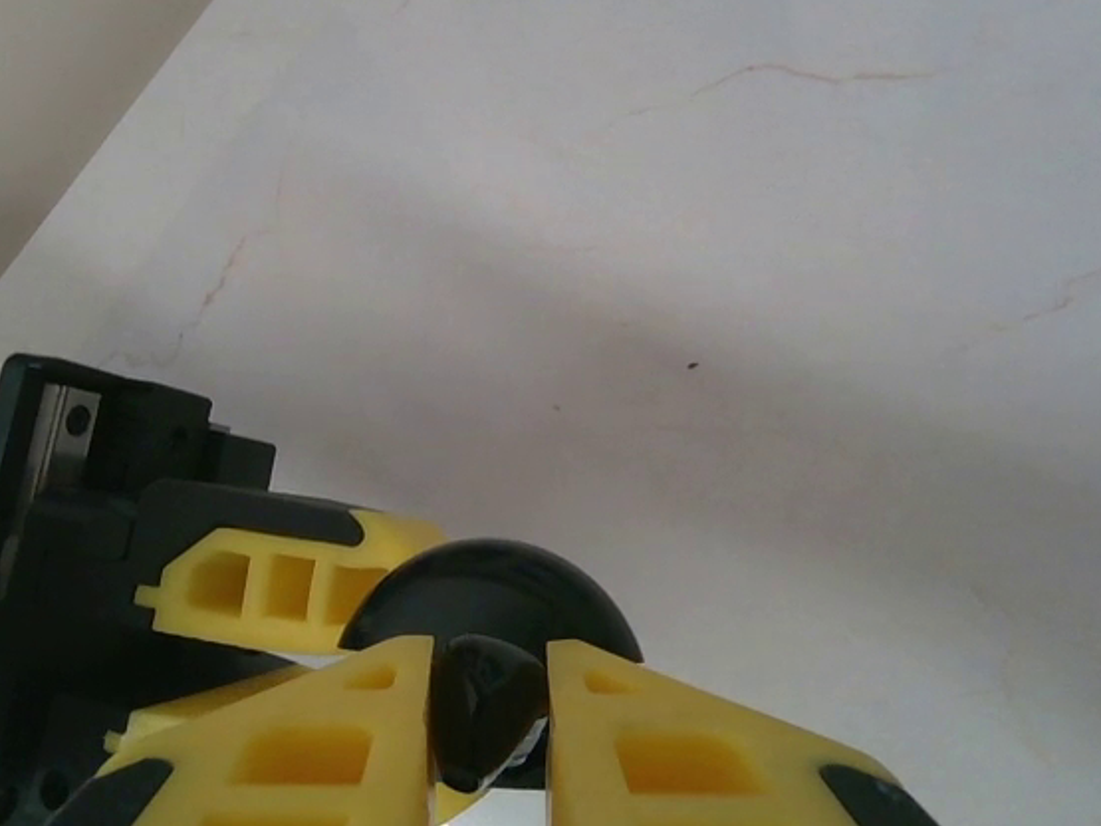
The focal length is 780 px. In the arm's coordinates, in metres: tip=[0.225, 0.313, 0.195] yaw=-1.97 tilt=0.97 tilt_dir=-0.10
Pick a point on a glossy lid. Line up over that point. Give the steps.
Glossy lid: at (487, 600)
Spot straight below the gripper: (493, 680)
Error right in the image ~ -0.007 m
Error up in the image ~ 0.013 m
Image right, in the arm's axes = (cos(yaw), sin(yaw)) = (cos(-1.97), sin(-1.97)) = (-0.389, -0.921)
Image up, in the arm's axes = (-sin(yaw), cos(yaw)) = (0.921, -0.389)
Move = error right * image right + error up * image up = -0.007 * (-0.389, -0.921) + 0.013 * (0.921, -0.389) = (0.015, 0.001) m
New position = tip + move = (0.225, 0.313) + (0.015, 0.001) = (0.240, 0.314) m
Length of the move = sqrt(0.015**2 + 0.001**2) = 0.015 m
Already lined up (within 0.02 m)? 0.015 < 0.02, so yes
